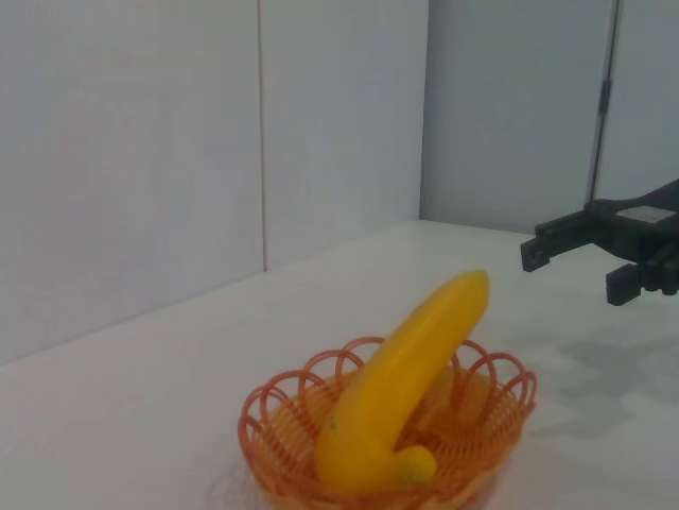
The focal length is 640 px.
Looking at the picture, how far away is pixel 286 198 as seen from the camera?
0.751 m

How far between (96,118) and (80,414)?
236 mm

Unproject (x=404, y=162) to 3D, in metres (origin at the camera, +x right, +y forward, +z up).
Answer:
(0.110, 0.981, 0.146)

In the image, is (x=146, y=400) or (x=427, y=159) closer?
(x=146, y=400)

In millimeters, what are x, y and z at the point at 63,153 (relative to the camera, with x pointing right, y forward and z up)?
(-210, 508, 81)

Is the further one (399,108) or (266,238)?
(399,108)

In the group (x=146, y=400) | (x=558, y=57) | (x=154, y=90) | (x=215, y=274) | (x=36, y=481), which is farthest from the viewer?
(x=558, y=57)

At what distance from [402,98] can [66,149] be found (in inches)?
21.74

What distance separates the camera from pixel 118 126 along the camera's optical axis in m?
0.546

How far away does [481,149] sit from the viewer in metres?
0.990

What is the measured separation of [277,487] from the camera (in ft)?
0.908

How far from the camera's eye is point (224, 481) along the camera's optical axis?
0.368m

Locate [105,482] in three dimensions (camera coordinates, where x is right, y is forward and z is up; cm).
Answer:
(-12.7, 36.7, -12.6)

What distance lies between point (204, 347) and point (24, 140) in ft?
0.694

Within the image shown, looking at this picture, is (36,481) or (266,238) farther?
(266,238)

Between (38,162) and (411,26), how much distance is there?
606 mm

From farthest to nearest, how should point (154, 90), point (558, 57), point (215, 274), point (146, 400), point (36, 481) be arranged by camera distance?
point (558, 57), point (215, 274), point (154, 90), point (146, 400), point (36, 481)

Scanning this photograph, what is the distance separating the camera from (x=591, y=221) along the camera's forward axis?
1.448 ft

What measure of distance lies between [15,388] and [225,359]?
0.502 ft

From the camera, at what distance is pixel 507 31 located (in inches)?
36.67

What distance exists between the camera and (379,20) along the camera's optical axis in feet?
2.812

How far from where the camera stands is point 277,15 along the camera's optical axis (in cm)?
68.9

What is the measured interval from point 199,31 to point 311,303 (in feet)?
0.920
